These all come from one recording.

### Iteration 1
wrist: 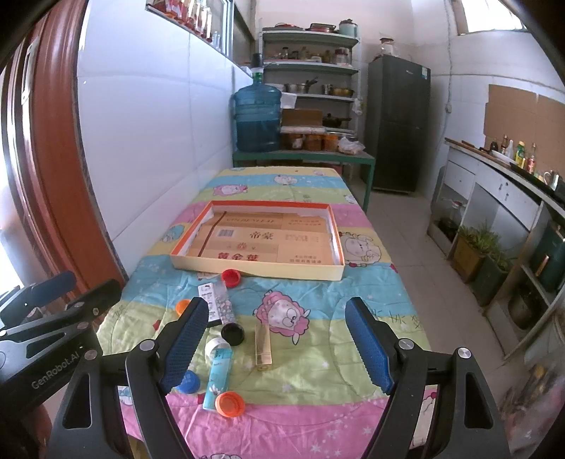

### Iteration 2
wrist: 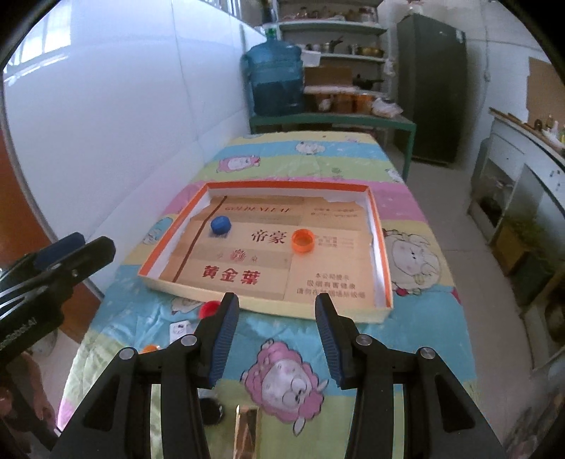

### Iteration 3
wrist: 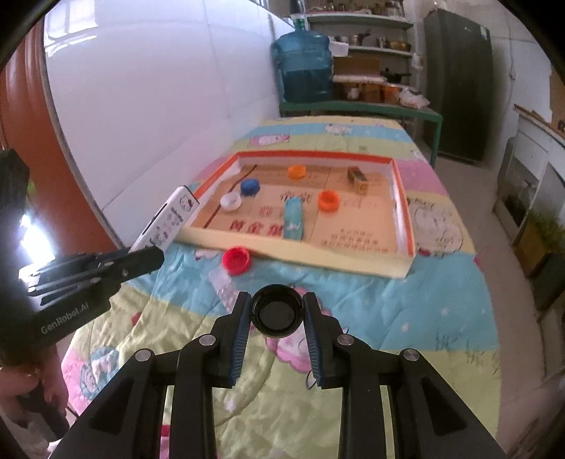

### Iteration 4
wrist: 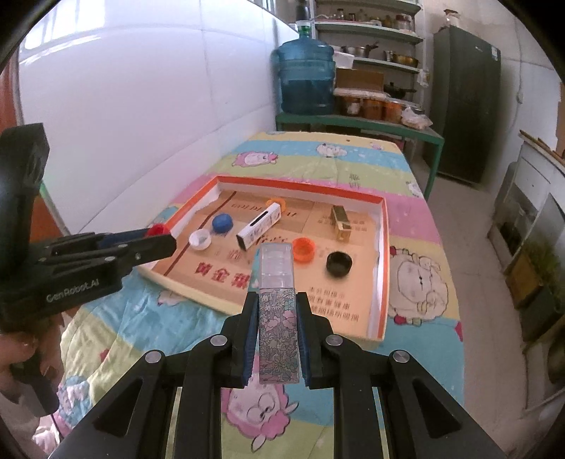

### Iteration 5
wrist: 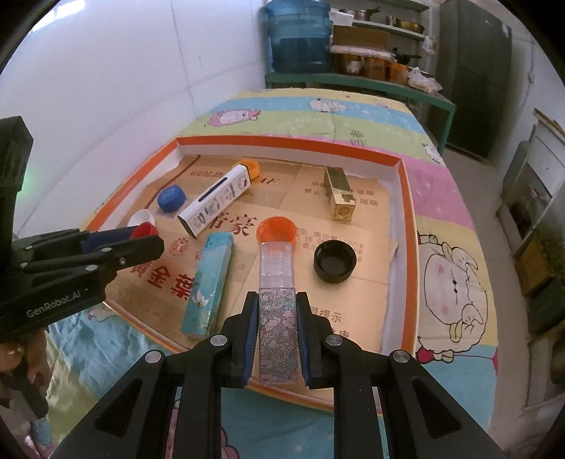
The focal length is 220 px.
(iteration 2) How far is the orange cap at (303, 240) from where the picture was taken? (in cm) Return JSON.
{"answer_cm": 29}

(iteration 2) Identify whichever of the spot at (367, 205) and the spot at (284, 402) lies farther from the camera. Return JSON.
{"answer": "spot at (367, 205)"}

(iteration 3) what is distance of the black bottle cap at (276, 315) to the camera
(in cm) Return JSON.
{"answer_cm": 11}

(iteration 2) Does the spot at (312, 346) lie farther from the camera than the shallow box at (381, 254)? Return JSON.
{"answer": false}

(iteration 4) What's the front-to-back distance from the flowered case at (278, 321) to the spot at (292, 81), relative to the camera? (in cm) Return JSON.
{"answer_cm": 71}

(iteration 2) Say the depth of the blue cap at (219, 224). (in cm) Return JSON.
{"answer_cm": 31}

